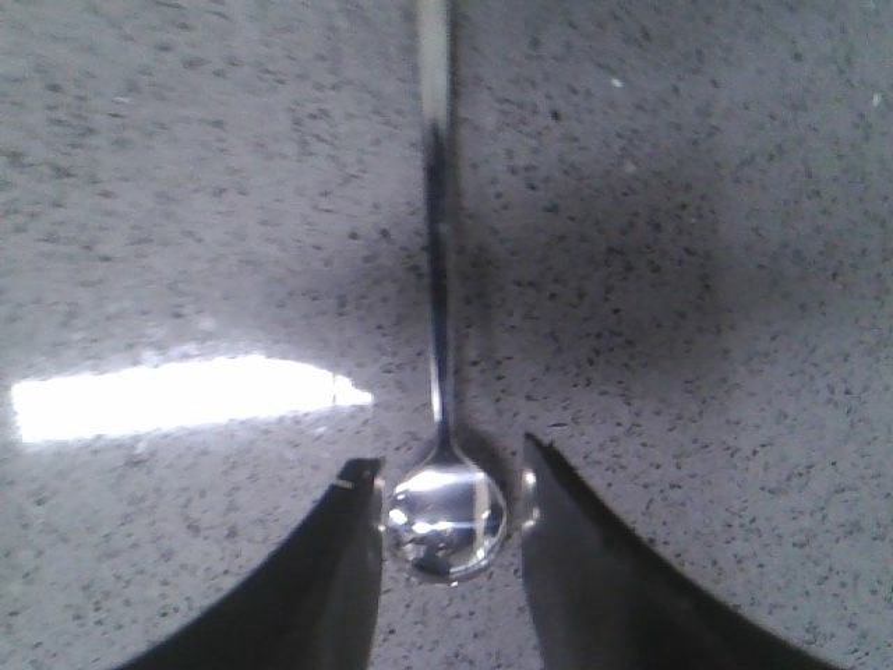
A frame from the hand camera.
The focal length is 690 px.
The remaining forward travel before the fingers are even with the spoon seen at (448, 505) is 0.081 m.
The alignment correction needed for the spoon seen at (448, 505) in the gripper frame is 0.002 m to the left and 0.058 m down.
